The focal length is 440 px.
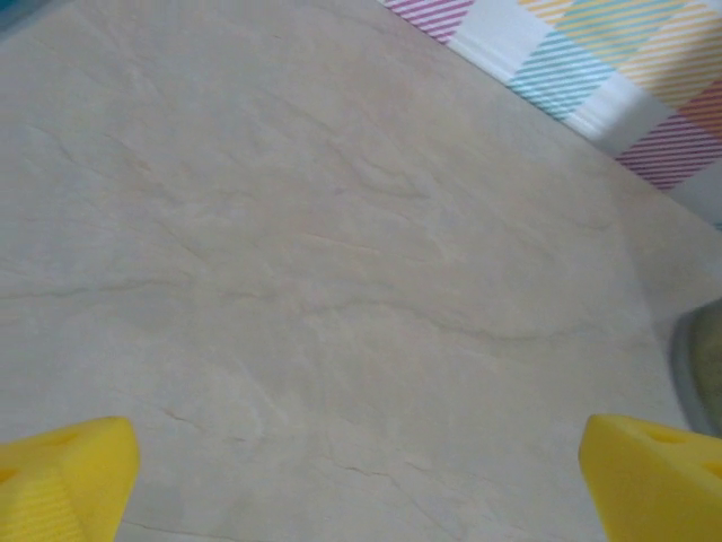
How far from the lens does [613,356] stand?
39.8cm

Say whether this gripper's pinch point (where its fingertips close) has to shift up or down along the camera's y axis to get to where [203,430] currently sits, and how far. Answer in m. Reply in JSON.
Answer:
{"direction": "down", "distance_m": 0.053}

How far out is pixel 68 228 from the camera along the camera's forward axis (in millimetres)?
267

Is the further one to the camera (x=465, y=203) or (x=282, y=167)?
(x=465, y=203)

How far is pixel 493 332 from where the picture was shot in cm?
35.7

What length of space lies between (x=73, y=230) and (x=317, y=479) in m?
0.210

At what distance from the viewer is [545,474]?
0.317 metres

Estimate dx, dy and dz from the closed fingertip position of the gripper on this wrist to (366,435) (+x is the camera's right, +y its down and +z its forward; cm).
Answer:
(0.6, 6.8, 18.8)

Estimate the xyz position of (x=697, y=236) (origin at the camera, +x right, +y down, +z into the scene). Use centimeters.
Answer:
(43.2, -4.5, 55.1)

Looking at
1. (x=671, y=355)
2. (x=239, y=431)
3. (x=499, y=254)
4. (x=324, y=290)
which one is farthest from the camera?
(x=671, y=355)

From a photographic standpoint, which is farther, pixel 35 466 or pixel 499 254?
pixel 499 254

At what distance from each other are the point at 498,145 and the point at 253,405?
37.0 cm

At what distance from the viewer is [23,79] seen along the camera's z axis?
29.9cm

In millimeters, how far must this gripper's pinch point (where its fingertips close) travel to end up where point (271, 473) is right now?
182

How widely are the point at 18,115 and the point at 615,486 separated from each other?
36.6 centimetres

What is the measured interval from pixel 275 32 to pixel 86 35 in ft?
0.532

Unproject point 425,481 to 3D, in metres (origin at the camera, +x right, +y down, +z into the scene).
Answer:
(0.046, 0.134, 0.282)

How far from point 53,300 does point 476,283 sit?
0.986ft

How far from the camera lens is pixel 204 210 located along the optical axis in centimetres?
30.8

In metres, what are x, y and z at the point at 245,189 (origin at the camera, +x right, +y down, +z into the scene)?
(-0.081, -0.062, 0.328)

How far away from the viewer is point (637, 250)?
487 millimetres

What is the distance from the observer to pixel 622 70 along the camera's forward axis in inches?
19.17

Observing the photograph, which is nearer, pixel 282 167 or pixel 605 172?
pixel 282 167

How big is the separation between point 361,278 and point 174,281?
131 millimetres

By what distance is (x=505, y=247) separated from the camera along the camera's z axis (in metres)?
0.407

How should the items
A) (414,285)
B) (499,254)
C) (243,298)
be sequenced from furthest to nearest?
1. (499,254)
2. (414,285)
3. (243,298)

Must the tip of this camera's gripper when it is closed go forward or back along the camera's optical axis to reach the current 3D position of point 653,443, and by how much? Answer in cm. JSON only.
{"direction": "back", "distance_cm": 1.8}
